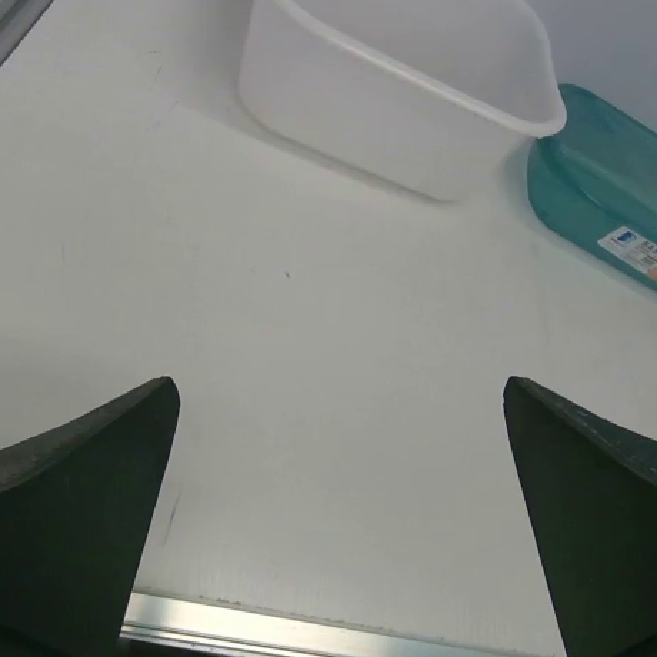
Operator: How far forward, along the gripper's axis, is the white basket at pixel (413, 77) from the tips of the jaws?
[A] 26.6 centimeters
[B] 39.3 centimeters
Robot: [B]
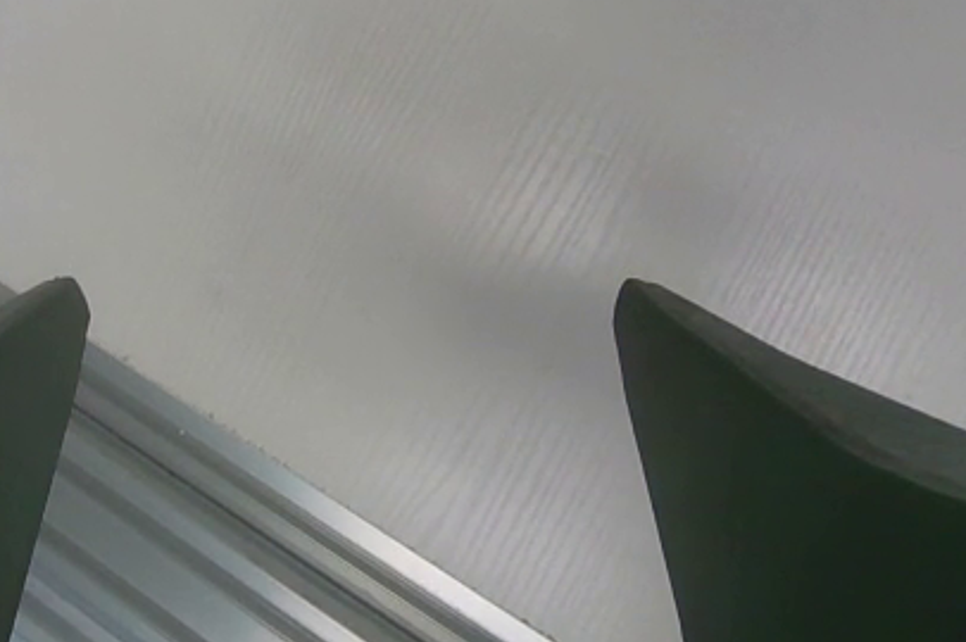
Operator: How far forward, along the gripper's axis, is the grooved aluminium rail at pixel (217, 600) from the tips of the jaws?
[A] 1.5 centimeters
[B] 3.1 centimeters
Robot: [B]
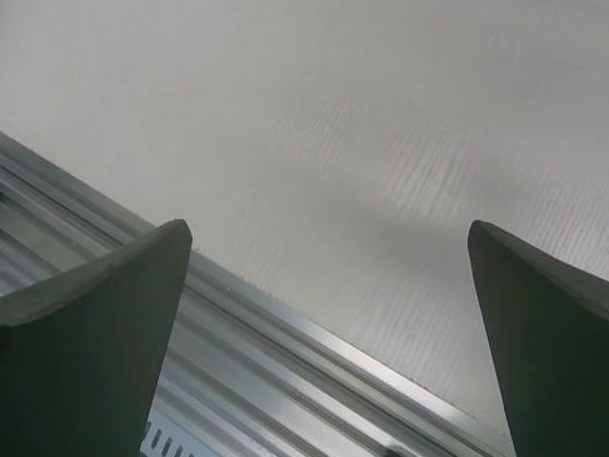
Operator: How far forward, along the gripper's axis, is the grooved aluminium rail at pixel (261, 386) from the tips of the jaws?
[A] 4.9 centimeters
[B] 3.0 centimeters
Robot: [B]
